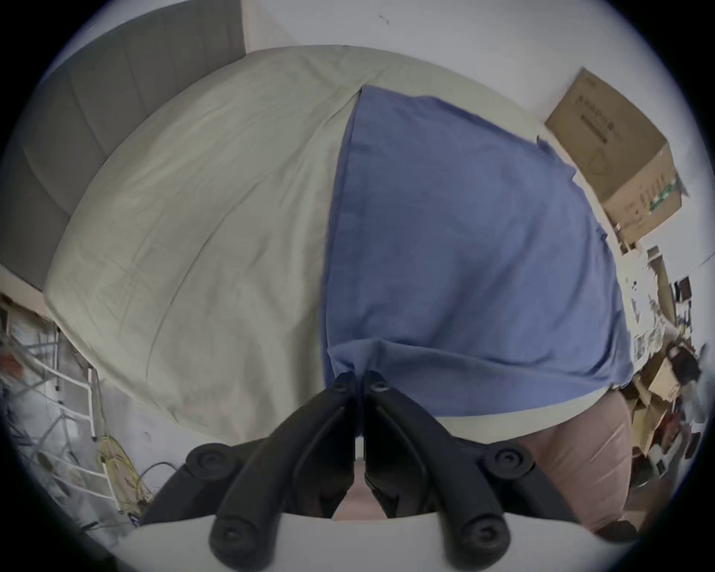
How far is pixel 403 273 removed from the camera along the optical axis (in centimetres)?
17.1

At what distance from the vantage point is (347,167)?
196mm

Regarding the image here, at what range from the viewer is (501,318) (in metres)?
0.168

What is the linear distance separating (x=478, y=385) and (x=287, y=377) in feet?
0.515

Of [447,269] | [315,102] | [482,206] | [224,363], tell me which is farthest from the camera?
[315,102]

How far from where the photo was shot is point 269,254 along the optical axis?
0.156 meters

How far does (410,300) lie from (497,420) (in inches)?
6.00

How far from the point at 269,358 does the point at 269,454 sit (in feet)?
0.328

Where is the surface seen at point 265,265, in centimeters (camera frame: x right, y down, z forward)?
(-7.2, -1.7, 15.4)

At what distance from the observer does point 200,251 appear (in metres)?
0.150

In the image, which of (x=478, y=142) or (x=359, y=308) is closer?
(x=359, y=308)

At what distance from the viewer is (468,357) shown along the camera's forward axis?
0.503ft

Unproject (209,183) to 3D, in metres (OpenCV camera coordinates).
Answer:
(-0.155, -0.108, 0.168)

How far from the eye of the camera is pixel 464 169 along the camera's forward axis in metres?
0.218

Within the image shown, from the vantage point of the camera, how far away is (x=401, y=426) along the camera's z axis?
63mm

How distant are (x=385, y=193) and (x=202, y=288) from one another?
7.37 inches

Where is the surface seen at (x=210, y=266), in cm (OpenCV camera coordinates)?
(-12.2, -1.7, 14.8)

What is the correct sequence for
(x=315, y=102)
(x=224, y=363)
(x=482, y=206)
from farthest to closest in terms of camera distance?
(x=315, y=102)
(x=482, y=206)
(x=224, y=363)

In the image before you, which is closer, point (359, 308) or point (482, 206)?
point (359, 308)

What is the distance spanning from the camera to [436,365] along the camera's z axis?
5.95 inches

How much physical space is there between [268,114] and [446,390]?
1.282 ft

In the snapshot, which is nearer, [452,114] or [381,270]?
[381,270]

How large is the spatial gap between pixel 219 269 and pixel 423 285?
16.9 centimetres
